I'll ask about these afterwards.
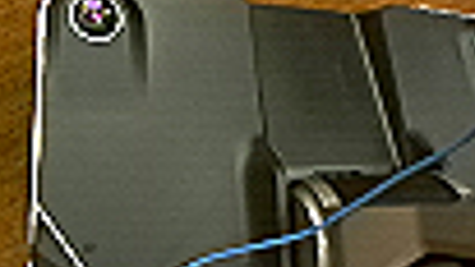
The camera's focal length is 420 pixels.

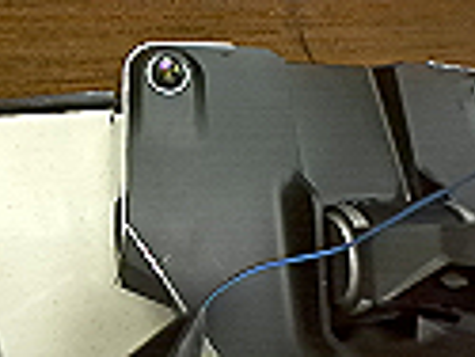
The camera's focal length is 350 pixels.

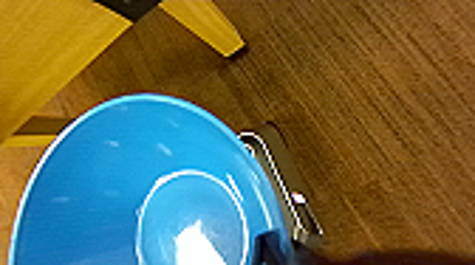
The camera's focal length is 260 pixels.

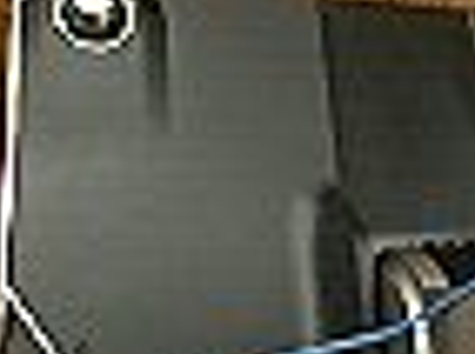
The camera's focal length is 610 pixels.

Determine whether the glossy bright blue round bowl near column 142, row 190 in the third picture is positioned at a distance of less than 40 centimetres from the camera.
Yes.
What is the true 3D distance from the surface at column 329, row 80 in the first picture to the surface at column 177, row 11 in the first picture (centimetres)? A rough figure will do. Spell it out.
Twenty-one centimetres.
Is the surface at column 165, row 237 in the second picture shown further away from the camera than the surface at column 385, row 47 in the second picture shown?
No.
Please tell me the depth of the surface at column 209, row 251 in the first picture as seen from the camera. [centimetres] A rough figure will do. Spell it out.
Thirty-nine centimetres.
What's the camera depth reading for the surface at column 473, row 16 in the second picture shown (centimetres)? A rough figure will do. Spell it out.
Ninety-nine centimetres.
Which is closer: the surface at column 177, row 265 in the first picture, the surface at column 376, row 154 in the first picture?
The surface at column 177, row 265 in the first picture.
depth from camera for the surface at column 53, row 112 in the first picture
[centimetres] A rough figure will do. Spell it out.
Forty centimetres.
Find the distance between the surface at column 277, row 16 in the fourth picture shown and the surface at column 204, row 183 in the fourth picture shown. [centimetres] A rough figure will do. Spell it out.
Fourteen centimetres.
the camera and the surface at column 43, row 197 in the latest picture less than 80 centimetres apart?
Yes.
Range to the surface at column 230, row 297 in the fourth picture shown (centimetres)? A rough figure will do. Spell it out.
Forty-two centimetres.
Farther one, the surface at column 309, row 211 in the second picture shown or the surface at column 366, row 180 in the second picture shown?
The surface at column 366, row 180 in the second picture shown.
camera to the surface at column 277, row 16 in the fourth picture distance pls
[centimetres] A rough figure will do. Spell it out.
Forty-seven centimetres.
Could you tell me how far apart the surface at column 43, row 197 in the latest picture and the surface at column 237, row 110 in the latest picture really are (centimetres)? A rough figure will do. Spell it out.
Fourteen centimetres.
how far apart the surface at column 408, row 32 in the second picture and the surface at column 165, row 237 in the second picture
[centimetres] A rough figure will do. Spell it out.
Ninety centimetres.
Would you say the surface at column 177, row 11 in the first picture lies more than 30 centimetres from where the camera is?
Yes.
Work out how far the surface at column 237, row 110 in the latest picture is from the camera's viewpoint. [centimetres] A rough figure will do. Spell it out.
Forty-five centimetres.
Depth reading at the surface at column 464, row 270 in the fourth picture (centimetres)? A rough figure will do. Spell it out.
Thirty-seven centimetres.
